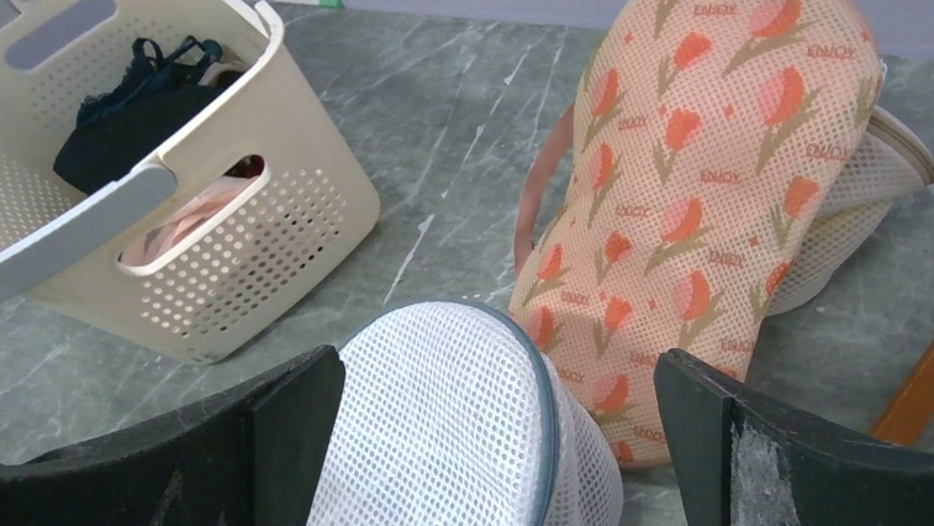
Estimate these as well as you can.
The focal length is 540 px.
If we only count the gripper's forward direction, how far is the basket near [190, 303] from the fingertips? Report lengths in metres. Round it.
0.17 m
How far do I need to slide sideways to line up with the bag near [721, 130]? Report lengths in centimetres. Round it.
right 12 cm
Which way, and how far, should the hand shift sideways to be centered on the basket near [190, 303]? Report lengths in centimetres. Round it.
left 24 cm
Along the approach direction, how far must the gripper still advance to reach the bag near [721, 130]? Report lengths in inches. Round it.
7 in
